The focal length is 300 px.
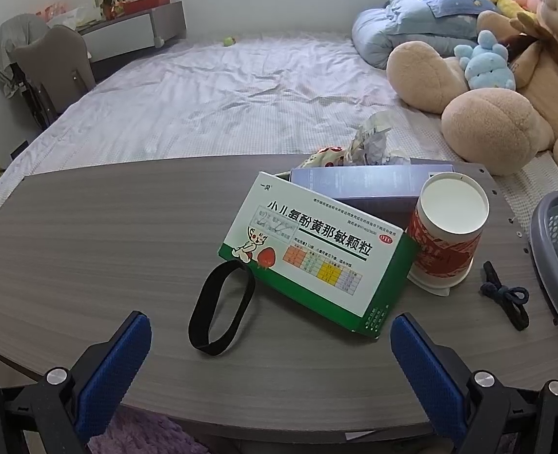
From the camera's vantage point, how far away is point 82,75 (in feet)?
3.50

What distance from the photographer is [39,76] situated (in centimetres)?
100.2

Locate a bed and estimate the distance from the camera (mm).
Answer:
(223, 99), 760 mm

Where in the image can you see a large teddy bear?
(554,65)

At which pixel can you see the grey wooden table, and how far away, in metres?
(86,241), 0.293 metres

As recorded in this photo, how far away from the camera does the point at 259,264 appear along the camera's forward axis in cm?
22.6

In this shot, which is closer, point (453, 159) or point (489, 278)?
point (489, 278)

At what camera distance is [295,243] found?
0.22 m

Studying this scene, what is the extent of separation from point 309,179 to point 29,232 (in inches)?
15.00

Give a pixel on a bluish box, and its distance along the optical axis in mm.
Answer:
(359, 185), 251 mm

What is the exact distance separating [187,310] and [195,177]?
180mm

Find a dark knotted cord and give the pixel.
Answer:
(508, 295)

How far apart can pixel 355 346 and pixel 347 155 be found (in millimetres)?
190

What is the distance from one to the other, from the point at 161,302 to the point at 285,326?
10.8 centimetres

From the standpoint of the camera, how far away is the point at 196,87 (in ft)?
2.79

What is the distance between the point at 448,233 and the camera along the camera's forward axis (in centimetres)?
17.5

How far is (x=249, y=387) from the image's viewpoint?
0.19m

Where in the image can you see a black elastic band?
(220, 307)

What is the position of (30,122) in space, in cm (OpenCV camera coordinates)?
(-145.0, -62.0, 122.1)

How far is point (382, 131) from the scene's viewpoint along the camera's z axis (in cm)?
26.5

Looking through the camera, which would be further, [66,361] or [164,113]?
[164,113]

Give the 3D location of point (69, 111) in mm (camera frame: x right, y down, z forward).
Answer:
(-793, -445, 868)

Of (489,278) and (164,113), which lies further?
(164,113)
